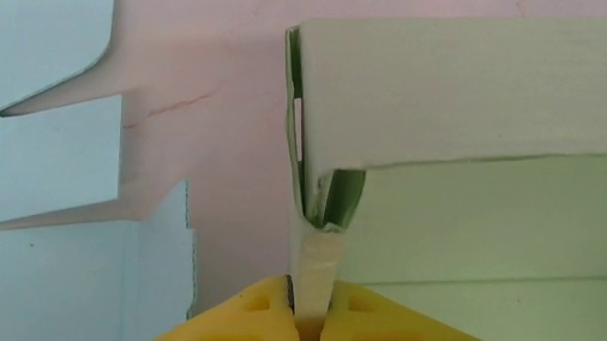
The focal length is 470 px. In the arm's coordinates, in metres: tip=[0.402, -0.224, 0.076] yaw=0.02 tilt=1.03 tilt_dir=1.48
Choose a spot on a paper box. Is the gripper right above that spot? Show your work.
Paper box: at (546, 114)
Where the gripper would land: (313, 307)
Error right in the picture ≈ 0.026 m
Error up in the picture ≈ 0.017 m
Picture right, in the arm's axes = (cos(yaw), sin(yaw)) = (cos(0.02), sin(0.02)) = (1.000, 0.020)
Picture up, in the arm's axes = (-sin(yaw), cos(yaw)) = (-0.020, 1.000)
Move = error right * picture right + error up * picture up = 0.026 * (1.000, 0.020) + 0.017 * (-0.020, 1.000) = (0.026, 0.018) m
New position = tip + move = (0.402, -0.224) + (0.026, 0.018) = (0.428, -0.206) m
Distance to move = sqrt(0.026^2 + 0.018^2) = 0.032 m
Lined up (within 0.02 m)? 0.032 >= 0.02, so no
